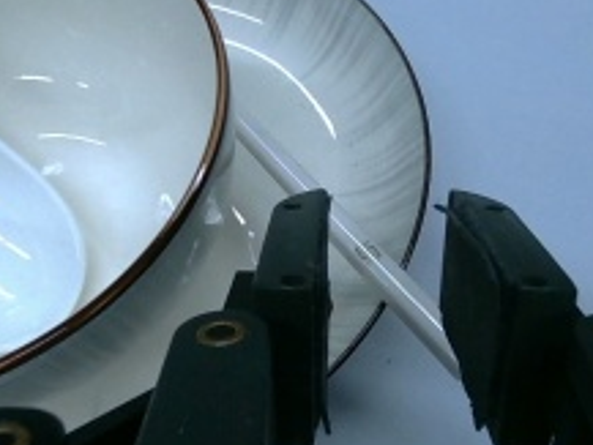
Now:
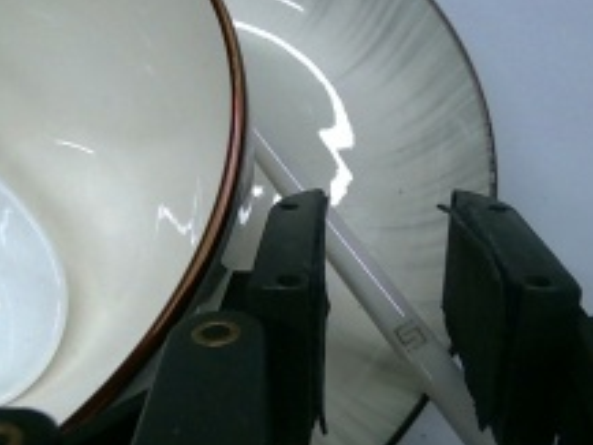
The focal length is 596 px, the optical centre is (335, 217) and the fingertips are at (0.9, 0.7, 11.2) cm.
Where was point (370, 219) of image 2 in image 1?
[335, 187]
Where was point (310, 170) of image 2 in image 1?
[284, 148]
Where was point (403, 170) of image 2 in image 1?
[357, 148]
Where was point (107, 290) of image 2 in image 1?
[114, 252]
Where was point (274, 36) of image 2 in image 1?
[247, 47]
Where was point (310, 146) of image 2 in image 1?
[281, 132]
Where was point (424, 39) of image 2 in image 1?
[367, 41]
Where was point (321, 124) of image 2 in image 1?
[290, 113]
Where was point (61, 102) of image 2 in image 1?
[78, 103]
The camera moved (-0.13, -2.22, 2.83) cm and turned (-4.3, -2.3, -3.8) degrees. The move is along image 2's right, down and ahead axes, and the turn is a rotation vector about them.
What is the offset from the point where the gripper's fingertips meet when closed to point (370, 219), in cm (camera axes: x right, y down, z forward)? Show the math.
Match in image 1: (335, 187)
Lens distortion: small
Without the rotation = (335, 187) rotated by (4.3, 2.3, 3.8) degrees = (363, 143)
Parallax in y = 143 - 219 = -76 px
Pixels from centre = 143 - 217 = -74 px
Depth = (focal length · move down - pixels from centre · move ahead) / parallax = (596 · (-2.22) - (-74) · 2.83) / (-76) = (-1323.12 - (-209.42)) / (-76) = -1113.7 / (-76) = 14.7 cm
Right of the camera = (x - centre x) · depth / focal length = (370 - 335) · 14.7 / 596 = 0.9 cm
Down from the camera = (y - centre y) · depth / focal length = (219 - 217) · 14.7 / 596 = 0.0 cm
Offset = (right, down, depth) - fingertips = (0.9, 0.0, 14.7) - (0.9, 0.7, 11.2) = (0.0, -0.7, 3.5) cm
Between the fingers? no
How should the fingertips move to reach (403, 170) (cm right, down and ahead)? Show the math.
Match in image 1: (357, 148)
Lens distortion: small
Without the rotation = (357, 148) rotated by (4.3, 2.3, 3.8) degrees = (387, 104)
Parallax in y = 104 - 170 = -66 px
Pixels from centre = 104 - 217 = -113 px
Depth = (focal length · move down - pixels from centre · move ahead) / parallax = (596 · (-2.22) - (-113) · 2.83) / (-66) = (-1323.12 - (-319.79)) / (-66) = -1003.33 / (-66) = 15.2 cm
Right of the camera = (x - centre x) · depth / focal length = (403 - 335) · 15.2 / 596 = 1.7 cm
Down from the camera = (y - centre y) · depth / focal length = (170 - 217) · 15.2 / 596 = -1.2 cm
Offset = (right, down, depth) - fingertips = (1.7, -1.2, 15.2) - (0.9, 0.7, 11.2) = (0.8, -1.9, 4.0) cm
Between the fingers? no
